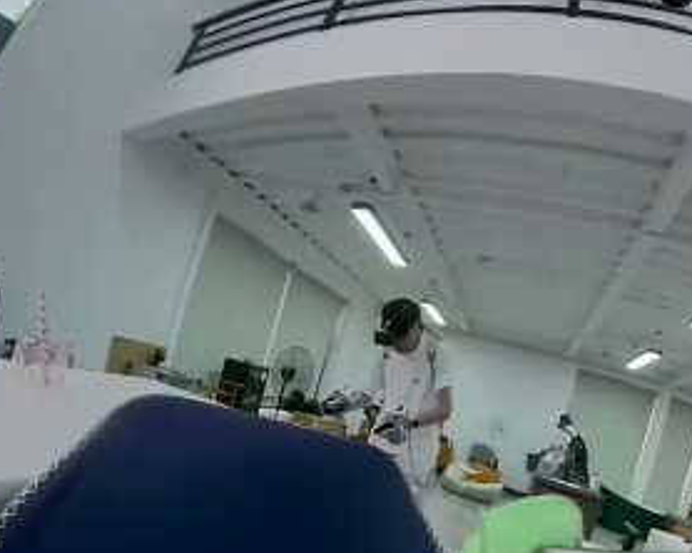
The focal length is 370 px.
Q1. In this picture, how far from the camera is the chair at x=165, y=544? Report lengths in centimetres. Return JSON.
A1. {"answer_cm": 22}

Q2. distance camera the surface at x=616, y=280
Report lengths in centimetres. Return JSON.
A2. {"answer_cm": 306}

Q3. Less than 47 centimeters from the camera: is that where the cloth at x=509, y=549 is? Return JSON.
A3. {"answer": true}

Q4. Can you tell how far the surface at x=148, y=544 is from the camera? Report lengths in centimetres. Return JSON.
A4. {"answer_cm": 21}

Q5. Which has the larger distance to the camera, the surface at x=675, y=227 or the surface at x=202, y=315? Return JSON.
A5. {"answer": "surface at x=202, y=315"}

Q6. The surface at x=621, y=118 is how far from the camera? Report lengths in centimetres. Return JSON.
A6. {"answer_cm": 157}

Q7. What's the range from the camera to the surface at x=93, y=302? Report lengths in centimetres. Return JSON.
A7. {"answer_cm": 292}

